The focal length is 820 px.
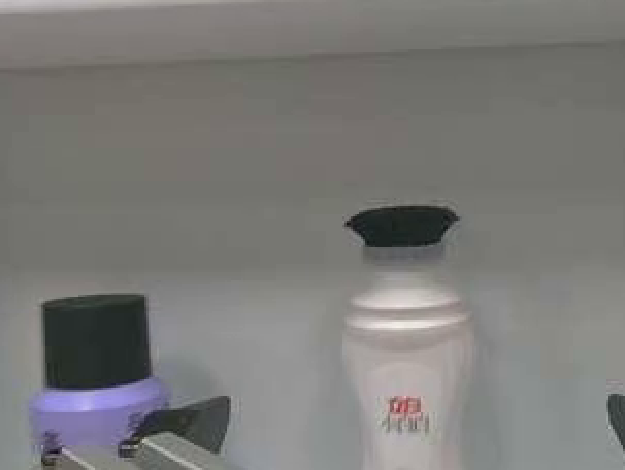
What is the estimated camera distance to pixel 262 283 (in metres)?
0.316

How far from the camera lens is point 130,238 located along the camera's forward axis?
32.2 cm

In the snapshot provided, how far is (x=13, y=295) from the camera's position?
12.99 inches

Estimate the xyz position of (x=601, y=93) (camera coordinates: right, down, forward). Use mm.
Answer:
(107, -52, 290)

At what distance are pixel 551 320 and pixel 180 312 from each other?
0.143m

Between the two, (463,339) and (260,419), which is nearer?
(463,339)

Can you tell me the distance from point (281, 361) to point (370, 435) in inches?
2.76

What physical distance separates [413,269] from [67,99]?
155 millimetres

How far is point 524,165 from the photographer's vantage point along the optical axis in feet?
0.975

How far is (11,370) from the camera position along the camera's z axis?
0.332 metres

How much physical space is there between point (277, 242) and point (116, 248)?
0.064m

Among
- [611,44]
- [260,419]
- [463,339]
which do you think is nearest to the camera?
[463,339]

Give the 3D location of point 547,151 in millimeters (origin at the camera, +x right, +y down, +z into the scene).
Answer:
(88, -31, 295)

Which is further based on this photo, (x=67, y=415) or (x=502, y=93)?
(x=502, y=93)

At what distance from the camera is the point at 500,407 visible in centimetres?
30.3

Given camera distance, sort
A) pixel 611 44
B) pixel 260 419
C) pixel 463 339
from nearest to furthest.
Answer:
pixel 463 339 → pixel 611 44 → pixel 260 419

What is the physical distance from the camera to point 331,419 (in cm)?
31.5

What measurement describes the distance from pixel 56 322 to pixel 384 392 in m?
0.106

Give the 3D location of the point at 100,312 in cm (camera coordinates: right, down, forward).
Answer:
(-6.6, 2.4, 26.2)

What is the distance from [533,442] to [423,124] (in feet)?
0.417

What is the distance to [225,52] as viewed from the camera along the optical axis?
0.290 metres

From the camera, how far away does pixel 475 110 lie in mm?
298

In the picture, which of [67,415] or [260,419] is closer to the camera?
[67,415]
